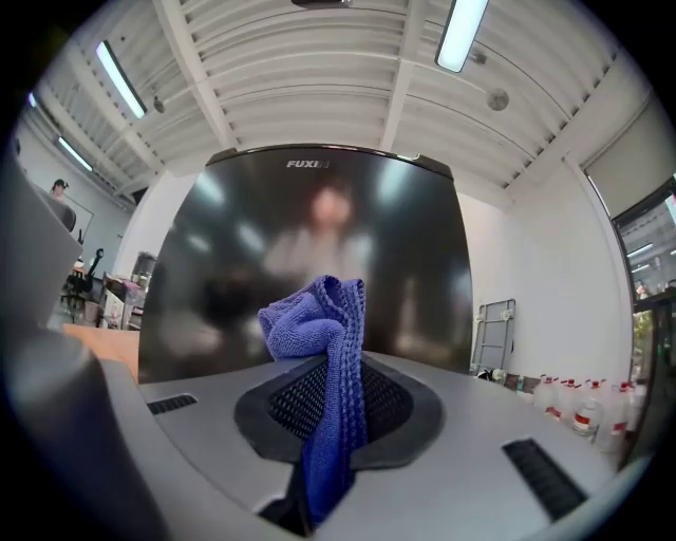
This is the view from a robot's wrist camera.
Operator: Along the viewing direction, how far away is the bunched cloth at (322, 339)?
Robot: 9.3 cm
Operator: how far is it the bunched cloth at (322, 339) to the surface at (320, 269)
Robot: 6.3 cm
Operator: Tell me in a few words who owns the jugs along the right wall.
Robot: Can't tell from the photo.
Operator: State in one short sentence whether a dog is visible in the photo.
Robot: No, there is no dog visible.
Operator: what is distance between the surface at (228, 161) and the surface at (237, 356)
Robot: 26.8 cm
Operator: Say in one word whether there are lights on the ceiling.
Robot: Yes
